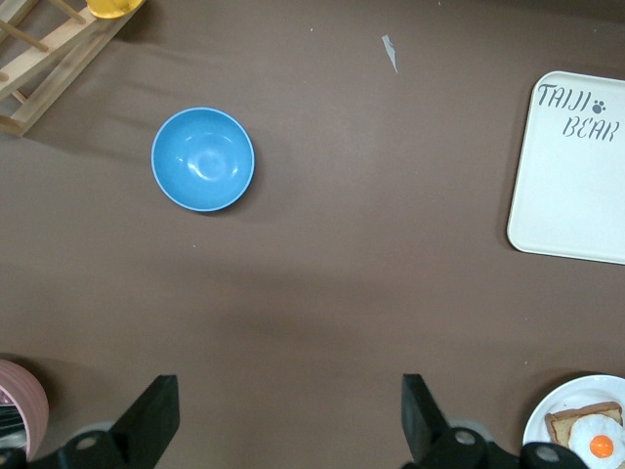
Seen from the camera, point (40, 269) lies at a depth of 56 cm.
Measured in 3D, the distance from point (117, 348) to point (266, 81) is 46 cm.
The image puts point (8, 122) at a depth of 50 cm.
